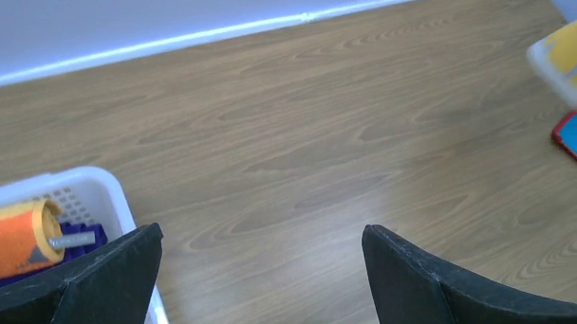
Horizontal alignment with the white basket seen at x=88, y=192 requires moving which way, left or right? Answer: left
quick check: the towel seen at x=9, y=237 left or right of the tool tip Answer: left
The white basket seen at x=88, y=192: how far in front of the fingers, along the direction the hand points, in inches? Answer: ~6.8 in
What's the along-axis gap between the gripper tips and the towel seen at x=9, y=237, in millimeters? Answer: ~100 mm
